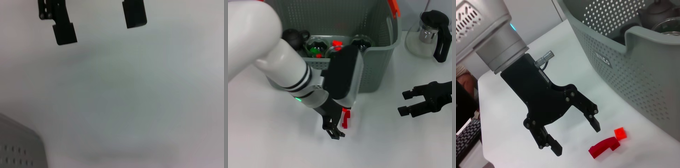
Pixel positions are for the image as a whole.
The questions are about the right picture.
- Estimate how far from the lens the small red cube at pixel (620, 133) is.
A. 187.9 centimetres
B. 34.1 centimetres
C. 106.4 centimetres
D. 60.2 centimetres
- B. 34.1 centimetres
- Looking at this photo, what's the depth of the bin wall at pixel (638, 62)?
A. 23.5 centimetres
B. 41.6 centimetres
- A. 23.5 centimetres
- What depth would a depth sensor at the camera report for the red block at pixel (604, 147)?
A. 66.6 centimetres
B. 131.4 centimetres
C. 33.8 centimetres
D. 17.1 centimetres
- C. 33.8 centimetres
- how far away is pixel (626, 155) from the camera in this shot
A. 59.1 centimetres
B. 31.9 centimetres
C. 17.2 centimetres
- B. 31.9 centimetres
- Tell me how far into the scene pixel (636, 38) sits, measured from the camera.
A. 30.5 centimetres
B. 19.8 centimetres
- B. 19.8 centimetres
- Report the depth value at pixel (471, 61).
A. 76.8 centimetres
B. 110.6 centimetres
C. 159.3 centimetres
- A. 76.8 centimetres
- What is the depth value of pixel (537, 76)?
A. 44.0 centimetres
B. 120.6 centimetres
C. 72.8 centimetres
D. 26.6 centimetres
- D. 26.6 centimetres
